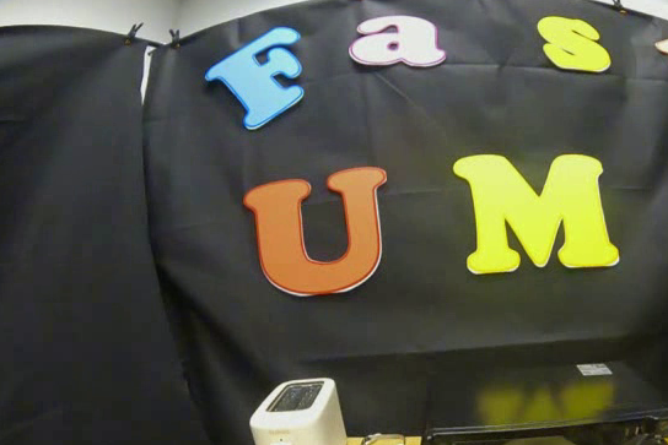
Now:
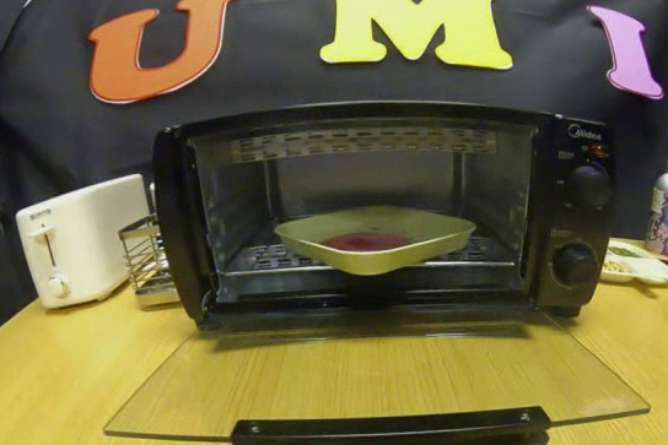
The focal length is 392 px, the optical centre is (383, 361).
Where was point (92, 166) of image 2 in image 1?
[278, 353]
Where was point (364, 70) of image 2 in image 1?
[502, 280]
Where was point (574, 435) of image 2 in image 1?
out of view
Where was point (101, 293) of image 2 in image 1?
out of view
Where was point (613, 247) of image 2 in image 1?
out of view
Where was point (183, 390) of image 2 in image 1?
out of view
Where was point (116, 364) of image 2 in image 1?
out of view
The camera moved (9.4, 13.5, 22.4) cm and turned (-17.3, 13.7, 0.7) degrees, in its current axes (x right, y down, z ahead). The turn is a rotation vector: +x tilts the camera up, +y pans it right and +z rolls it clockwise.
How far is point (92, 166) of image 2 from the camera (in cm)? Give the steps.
Match in image 1: (278, 353)
Lens distortion: too large to triangulate
Depth: about 45.2 cm
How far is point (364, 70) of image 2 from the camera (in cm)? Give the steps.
Match in image 1: (502, 280)
Lens distortion: too large to triangulate
Depth: about 45.0 cm
